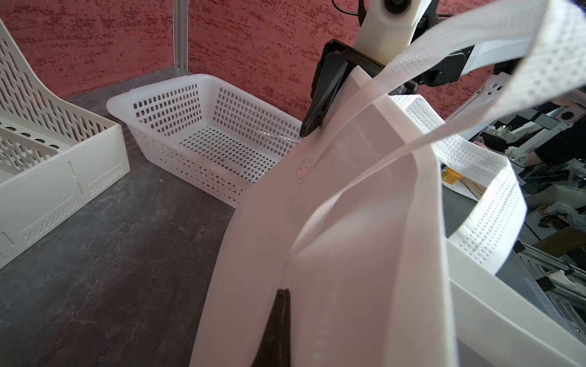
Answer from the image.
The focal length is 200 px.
How do the surface at (193, 80) and the surface at (216, 172) compare, which is closer to the camera? Format: JSON
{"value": "surface at (216, 172)"}

how far away is the surface at (258, 111) from the camera in this shot
Report lengths in m. Format: JSON
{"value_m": 0.496}

How far does the surface at (241, 175) sit from the surface at (216, 172) in m? Format: JSON
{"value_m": 0.113}

how far away is the surface at (232, 206) from the surface at (154, 133)
Report lengths in m. Format: JSON
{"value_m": 0.168}

how far between the surface at (93, 354) and the surface at (193, 80)
Report lengths in m. Format: JSON
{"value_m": 0.449}

between the surface at (93, 354) and the surface at (154, 133) which is further from camera
Format: JSON
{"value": "surface at (154, 133)"}

Please report the distance between the lens and the surface at (232, 206). Report lengths in m. Format: JSON
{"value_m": 0.387}

camera to the surface at (241, 175) distance pls
Report lengths in m. Format: JSON
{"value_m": 0.445}

